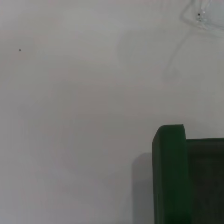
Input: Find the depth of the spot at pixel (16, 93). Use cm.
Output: ~35.2 cm
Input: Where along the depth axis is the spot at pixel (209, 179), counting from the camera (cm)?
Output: ~25.8 cm
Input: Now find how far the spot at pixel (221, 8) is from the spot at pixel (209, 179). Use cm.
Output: ~18.5 cm
